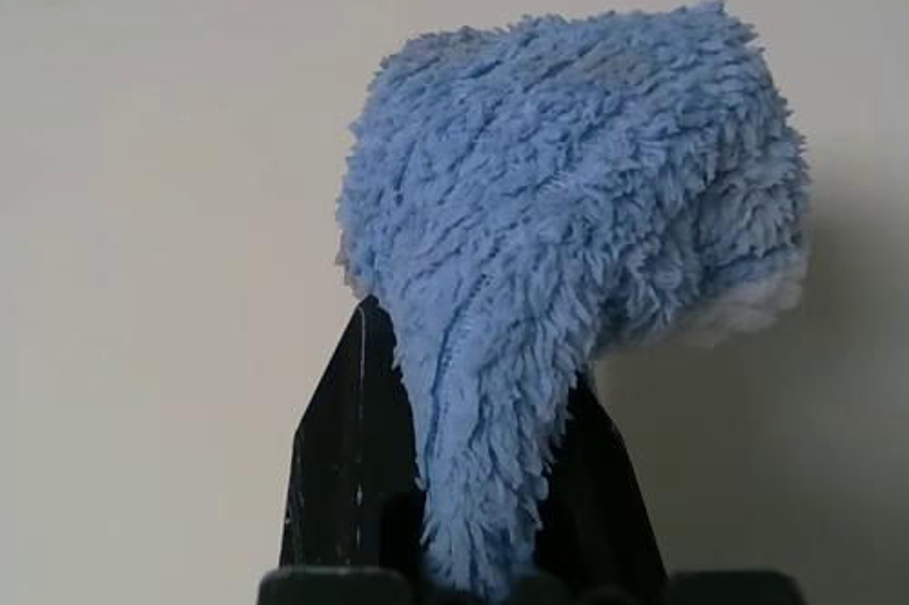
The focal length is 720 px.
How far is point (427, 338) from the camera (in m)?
0.08
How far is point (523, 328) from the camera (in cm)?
7.8
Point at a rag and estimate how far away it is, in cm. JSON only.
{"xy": [576, 188], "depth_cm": 8.2}
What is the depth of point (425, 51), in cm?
10.7
